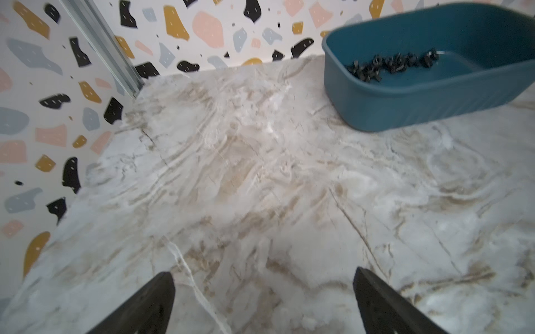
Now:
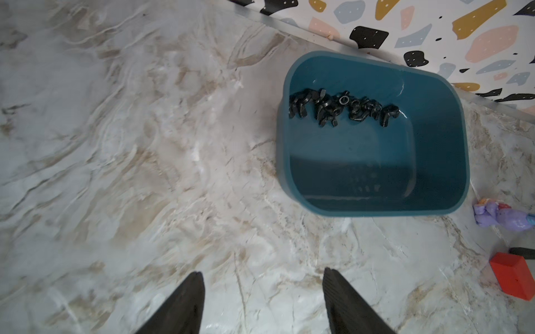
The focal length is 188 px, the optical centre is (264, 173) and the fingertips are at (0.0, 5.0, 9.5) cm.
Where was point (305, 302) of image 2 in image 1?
[451, 228]
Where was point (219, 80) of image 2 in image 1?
[274, 89]
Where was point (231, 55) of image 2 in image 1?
[278, 77]
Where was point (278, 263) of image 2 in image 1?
[385, 190]
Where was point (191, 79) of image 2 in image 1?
[255, 94]
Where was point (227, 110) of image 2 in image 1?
[285, 100]
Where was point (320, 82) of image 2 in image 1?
[349, 57]
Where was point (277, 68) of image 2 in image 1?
[313, 71]
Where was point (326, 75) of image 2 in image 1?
[351, 49]
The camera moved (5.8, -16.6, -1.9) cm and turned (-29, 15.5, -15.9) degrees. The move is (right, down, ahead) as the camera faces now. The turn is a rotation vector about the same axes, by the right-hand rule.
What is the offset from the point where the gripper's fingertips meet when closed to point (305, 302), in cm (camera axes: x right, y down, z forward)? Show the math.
In image 1: (451, 228)
Lens distortion: small
With the camera's turn undone = (451, 228) rotated by (29, -15.5, 15.9) degrees = (358, 163)
Disparity in y = 163 - 302 = -139 px
Pixels from centre = 163 - 173 = -10 px
Depth = (focal length * move down - pixels from centre * move ahead) / disparity = (188 * (-16.6) - (-10) * (-1.9)) / (-139) = (-3120.8 - 19) / (-139) = -3139.8 / (-139) = 22.6 cm
Right of the camera ~ 5.0 cm
Down from the camera ~ 14.5 cm
From the fingertips = (right, down, depth) - fingertips = (5.0, 14.5, 22.6) - (0.0, 5.0, 9.5) = (5.0, 9.5, 13.1) cm
Between the fingers? no
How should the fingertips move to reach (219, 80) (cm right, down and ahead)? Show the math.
In image 1: (274, 89)
Lens distortion: small
With the camera's turn undone = (274, 89) rotated by (29, -15.5, 15.9) degrees = (267, -75)
Disparity in y = -75 - 80 = -155 px
Pixels from centre = -75 - 173 = -248 px
Depth = (focal length * move down - pixels from centre * move ahead) / disparity = (188 * (-16.6) - (-248) * (-1.9)) / (-155) = (-3120.8 - 471.2) / (-155) = -3592 / (-155) = 23.2 cm
Right of the camera ~ -5.6 cm
Down from the camera ~ -10.8 cm
From the fingertips = (right, down, depth) - fingertips = (-5.6, -10.8, 23.2) - (0.0, 5.0, 9.5) = (-5.6, -15.8, 13.7) cm
Between the fingers? no
